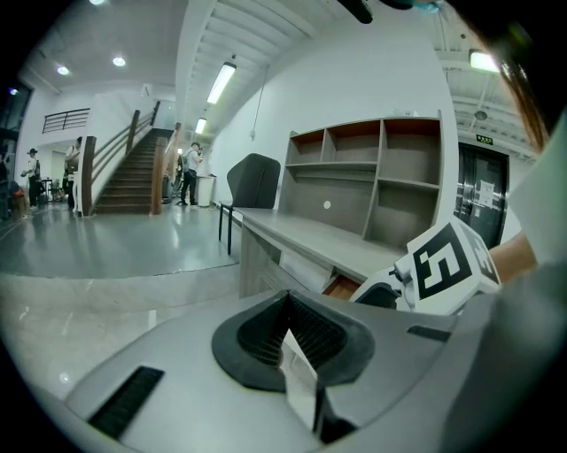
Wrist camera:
In this image, the depth of the spot at (x=314, y=347) is roughly 6.9 centimeters.
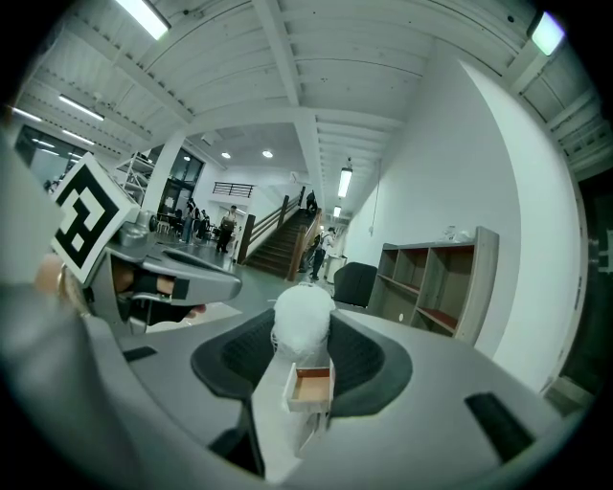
In this image, the depth of the spot at (x=380, y=266) is roughly 109.8 centimeters.
